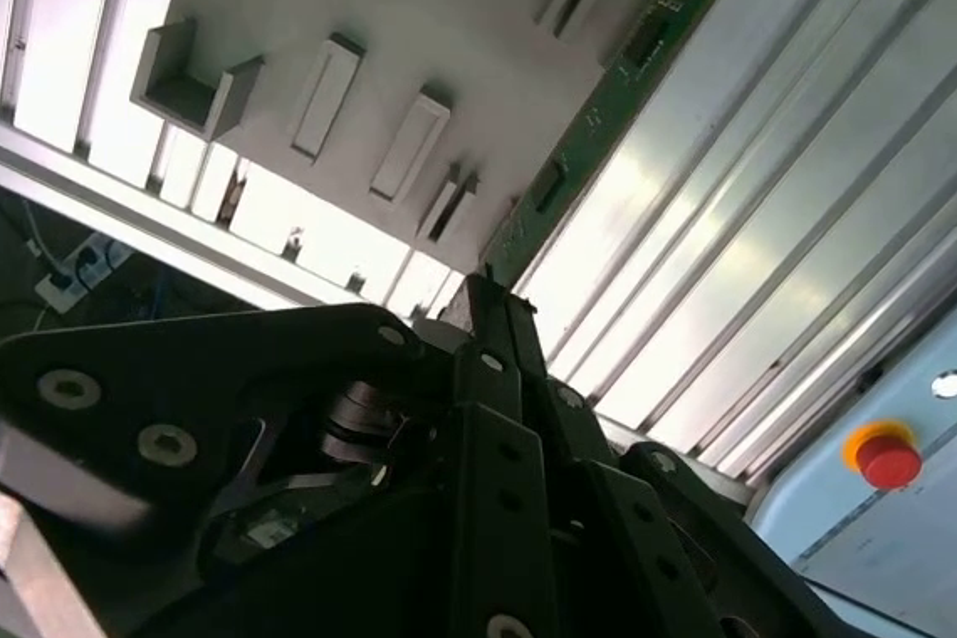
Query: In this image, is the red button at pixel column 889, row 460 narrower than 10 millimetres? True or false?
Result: false
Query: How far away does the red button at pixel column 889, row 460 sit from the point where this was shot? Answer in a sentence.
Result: Relative to the camera, the red button at pixel column 889, row 460 sits at a depth of 0.353 metres.
